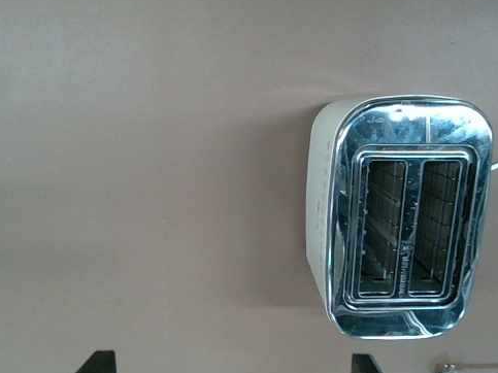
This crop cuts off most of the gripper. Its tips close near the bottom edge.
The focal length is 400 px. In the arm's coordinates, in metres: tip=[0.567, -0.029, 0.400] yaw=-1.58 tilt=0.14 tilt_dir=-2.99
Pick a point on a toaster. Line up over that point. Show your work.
Toaster: pixel (401, 216)
Spot straight below the gripper: (246, 189)
Offset right in the picture ≈ 0.151 m
Offset up in the picture ≈ 0.003 m
Picture right, in the arm's axes = (cos(yaw), sin(yaw)) = (cos(-1.58), sin(-1.58)) = (-0.009, -1.000)
Picture up, in the arm's axes = (-sin(yaw), cos(yaw)) = (1.000, -0.009)
Move = offset right × picture right + offset up × picture up = 0.151 × (-0.009, -1.000) + 0.003 × (1.000, -0.009) = (0.002, -0.151) m
Goal = tip + move = (0.567, -0.029) + (0.002, -0.151) = (0.569, -0.180) m
Distance to move = √(0.002² + (-0.151)²) = 0.151 m
Lined up before moving (within 0.02 m)? 0.151 ≥ 0.02, so no
